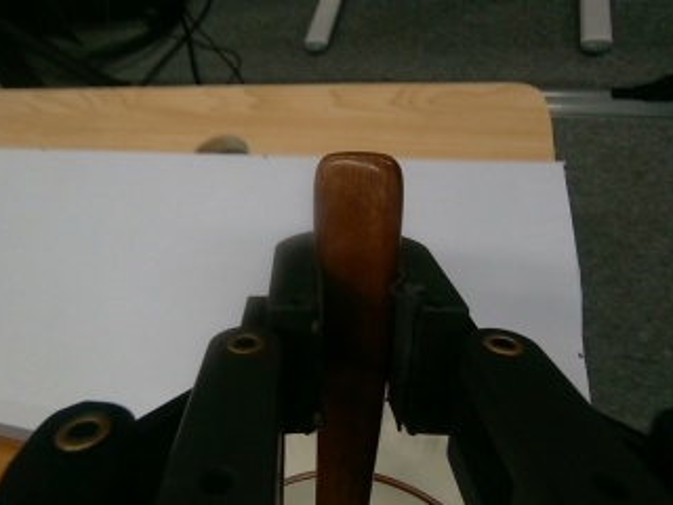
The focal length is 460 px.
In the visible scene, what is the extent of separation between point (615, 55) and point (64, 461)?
1507 mm

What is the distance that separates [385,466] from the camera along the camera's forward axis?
0.736ft

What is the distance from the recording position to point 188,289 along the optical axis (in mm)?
288

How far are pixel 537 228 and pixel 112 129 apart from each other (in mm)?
364

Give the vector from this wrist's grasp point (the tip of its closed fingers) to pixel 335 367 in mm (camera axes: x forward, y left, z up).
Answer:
(-21, 1, -17)

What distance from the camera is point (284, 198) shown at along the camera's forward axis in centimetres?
31.7

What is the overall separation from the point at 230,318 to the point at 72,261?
0.131 m

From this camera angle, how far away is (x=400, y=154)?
0.353m

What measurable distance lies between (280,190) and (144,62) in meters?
1.449

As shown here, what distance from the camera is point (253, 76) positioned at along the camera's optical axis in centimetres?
137.7

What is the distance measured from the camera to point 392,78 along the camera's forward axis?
4.257 feet

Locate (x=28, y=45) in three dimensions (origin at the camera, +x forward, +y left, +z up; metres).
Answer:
(1.287, 0.919, 0.619)

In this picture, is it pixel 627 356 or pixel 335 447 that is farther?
pixel 627 356

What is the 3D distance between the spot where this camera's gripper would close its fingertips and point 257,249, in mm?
192

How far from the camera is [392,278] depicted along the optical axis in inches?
3.47

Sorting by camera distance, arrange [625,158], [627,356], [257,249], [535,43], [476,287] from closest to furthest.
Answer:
[476,287] < [257,249] < [627,356] < [625,158] < [535,43]

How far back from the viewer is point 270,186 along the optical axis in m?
0.323

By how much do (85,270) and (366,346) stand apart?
0.280 meters

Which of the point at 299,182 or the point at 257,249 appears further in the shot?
the point at 299,182

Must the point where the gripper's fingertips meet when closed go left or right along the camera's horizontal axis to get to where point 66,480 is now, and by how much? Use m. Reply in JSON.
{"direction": "left", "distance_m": 0.030}

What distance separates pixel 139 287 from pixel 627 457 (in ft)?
0.950

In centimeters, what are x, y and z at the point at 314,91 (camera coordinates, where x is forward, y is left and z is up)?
(39.8, 2.0, 14.1)

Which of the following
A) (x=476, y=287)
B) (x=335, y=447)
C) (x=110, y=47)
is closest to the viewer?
(x=335, y=447)

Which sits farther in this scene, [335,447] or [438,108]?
[438,108]

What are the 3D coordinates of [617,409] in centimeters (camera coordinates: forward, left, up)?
(84.8, -49.7, -27.9)

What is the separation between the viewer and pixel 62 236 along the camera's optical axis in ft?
1.057

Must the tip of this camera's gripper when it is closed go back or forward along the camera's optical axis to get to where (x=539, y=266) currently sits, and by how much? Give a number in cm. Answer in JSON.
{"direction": "forward", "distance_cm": 15.8}
